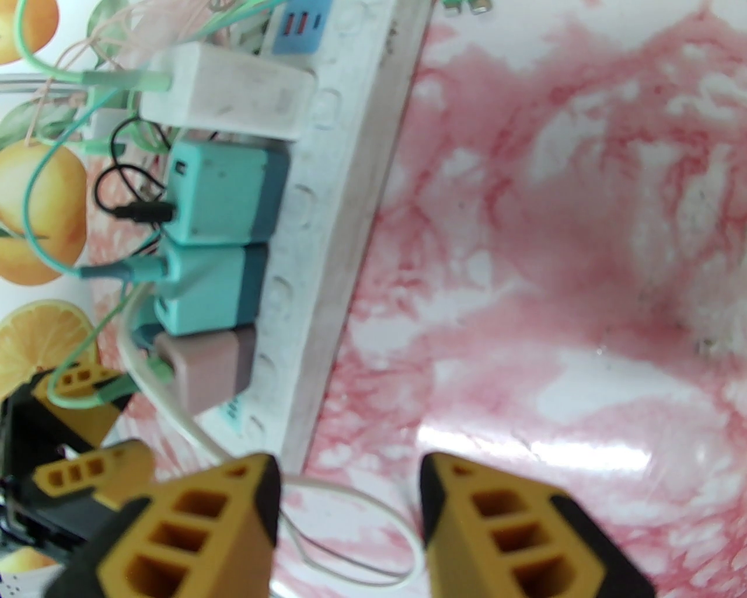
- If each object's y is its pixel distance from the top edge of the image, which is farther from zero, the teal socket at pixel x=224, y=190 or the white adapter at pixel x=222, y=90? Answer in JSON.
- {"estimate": "the teal socket"}
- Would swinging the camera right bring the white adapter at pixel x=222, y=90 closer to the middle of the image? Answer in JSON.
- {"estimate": "no"}
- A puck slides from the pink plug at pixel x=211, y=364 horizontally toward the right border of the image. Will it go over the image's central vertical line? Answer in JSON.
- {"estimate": "yes"}
